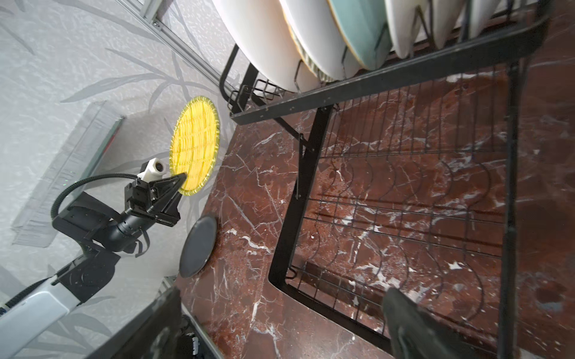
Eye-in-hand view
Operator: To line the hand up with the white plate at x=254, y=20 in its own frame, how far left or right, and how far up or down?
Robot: 2.2 centimeters to the left; 12.1 centimeters up
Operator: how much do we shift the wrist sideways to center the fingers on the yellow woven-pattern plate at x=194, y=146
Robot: 17.4 centimeters to the left
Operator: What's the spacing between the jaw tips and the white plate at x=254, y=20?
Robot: approximately 17.7 centimeters
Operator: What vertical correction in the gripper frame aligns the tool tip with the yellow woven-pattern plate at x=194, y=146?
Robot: 3.5 centimeters down
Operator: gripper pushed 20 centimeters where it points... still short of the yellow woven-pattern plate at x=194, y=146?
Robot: yes
